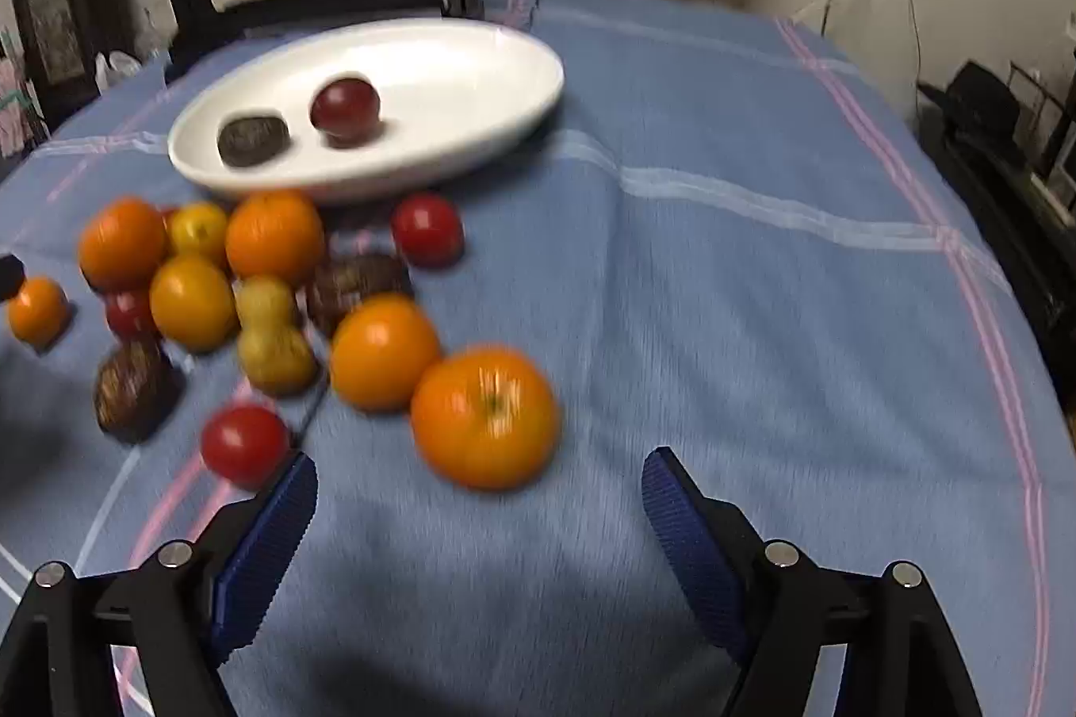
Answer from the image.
Suppose a lens blur is added that grows stronger with distance from the camera. Which of the red plum or the large orange at (484,418) would be less blurred? Answer in JSON. -> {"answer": "the large orange"}
Would the large orange at (484,418) lead if the dark wrinkled fruit at (253,140) and the large orange at (484,418) got reeled in toward the camera together? Answer in JSON. -> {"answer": "yes"}
Which direction, right or left as seen in the image, should the large orange at (484,418) be nudged to get it farther from the dark wrinkled fruit at (253,140)? Answer in JSON. -> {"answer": "right"}
Scanning the photo from top to bottom, do you reach the large orange at (484,418) before the red plum? Answer in JSON. -> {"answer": "no"}
